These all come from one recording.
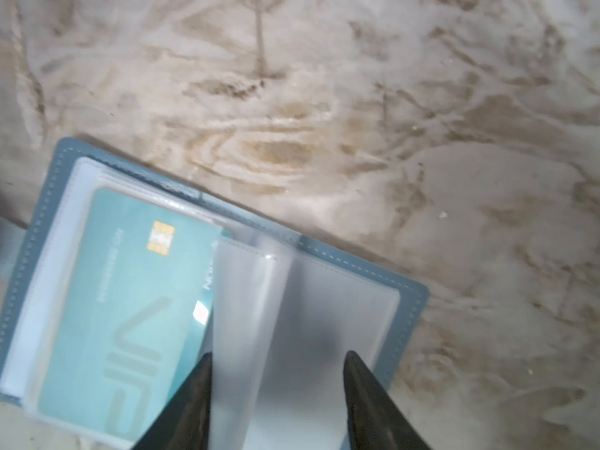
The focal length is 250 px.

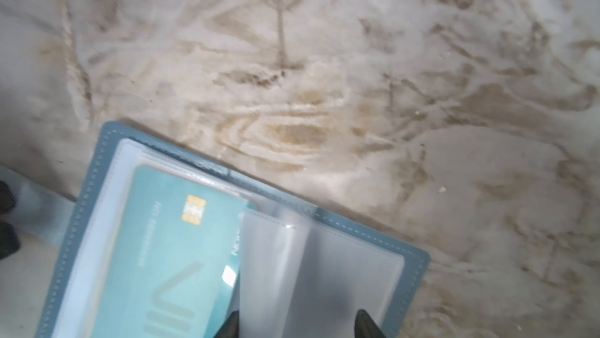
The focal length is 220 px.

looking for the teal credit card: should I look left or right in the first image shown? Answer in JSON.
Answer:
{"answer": "left"}
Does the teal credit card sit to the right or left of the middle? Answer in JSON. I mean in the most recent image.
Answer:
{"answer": "left"}
